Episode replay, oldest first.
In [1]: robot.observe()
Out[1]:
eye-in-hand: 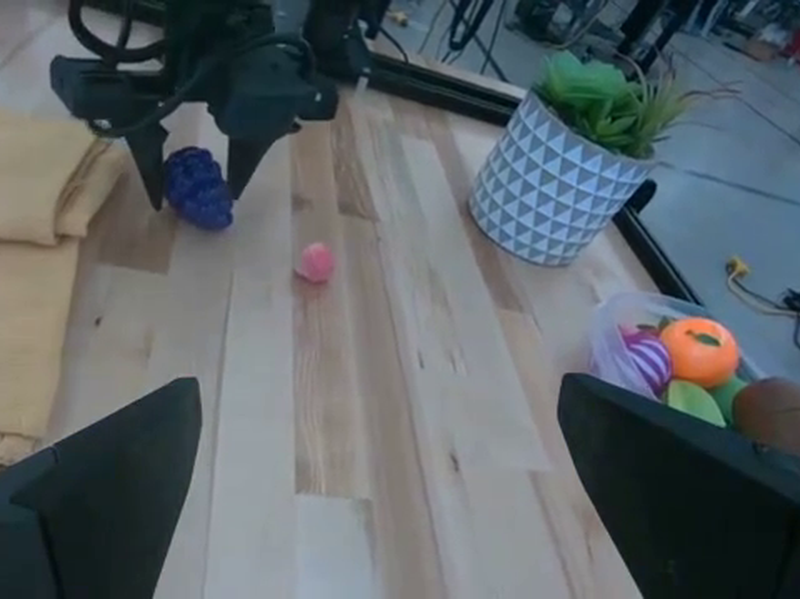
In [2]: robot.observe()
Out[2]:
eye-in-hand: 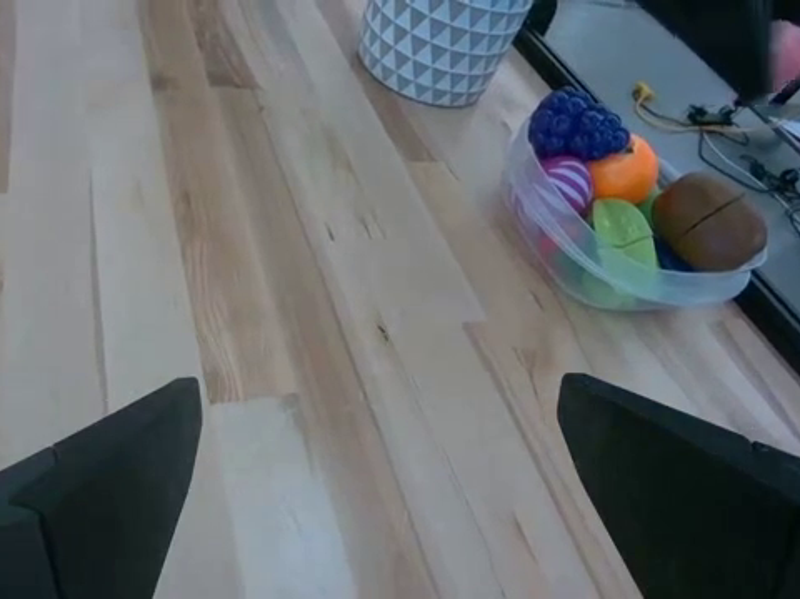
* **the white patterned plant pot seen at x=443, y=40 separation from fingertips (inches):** 15.6
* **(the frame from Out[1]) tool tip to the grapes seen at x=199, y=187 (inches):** 12.2
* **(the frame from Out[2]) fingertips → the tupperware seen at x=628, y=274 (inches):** 10.9
